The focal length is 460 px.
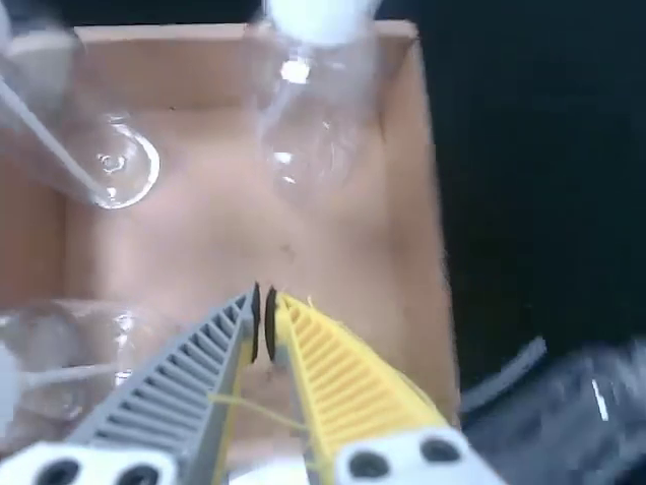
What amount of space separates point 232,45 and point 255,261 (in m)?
0.09

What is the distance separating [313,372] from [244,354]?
0.072 ft

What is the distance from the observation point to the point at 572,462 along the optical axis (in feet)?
0.66

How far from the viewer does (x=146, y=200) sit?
0.22 metres

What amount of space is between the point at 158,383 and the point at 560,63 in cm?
23.6

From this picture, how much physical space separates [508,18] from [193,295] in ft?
0.68

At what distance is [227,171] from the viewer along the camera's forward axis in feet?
0.72

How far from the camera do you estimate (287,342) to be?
0.11 m

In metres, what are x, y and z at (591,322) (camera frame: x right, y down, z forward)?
(0.120, 0.036, 0.212)

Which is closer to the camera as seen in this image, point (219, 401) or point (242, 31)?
point (219, 401)

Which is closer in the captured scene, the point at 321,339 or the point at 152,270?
the point at 321,339

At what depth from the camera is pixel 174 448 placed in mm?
78

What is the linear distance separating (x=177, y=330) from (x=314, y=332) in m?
0.12

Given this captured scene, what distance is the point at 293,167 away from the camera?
220mm

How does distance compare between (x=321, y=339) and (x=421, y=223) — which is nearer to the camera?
(x=321, y=339)

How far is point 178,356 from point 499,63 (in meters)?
0.21

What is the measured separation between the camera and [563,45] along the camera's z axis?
0.23 m

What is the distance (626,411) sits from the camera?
205mm

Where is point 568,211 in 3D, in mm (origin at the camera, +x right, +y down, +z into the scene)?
(114, -14, 220)

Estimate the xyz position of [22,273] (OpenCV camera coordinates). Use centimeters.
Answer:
(-11.9, 1.2, 18.1)

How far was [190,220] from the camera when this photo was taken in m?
0.22
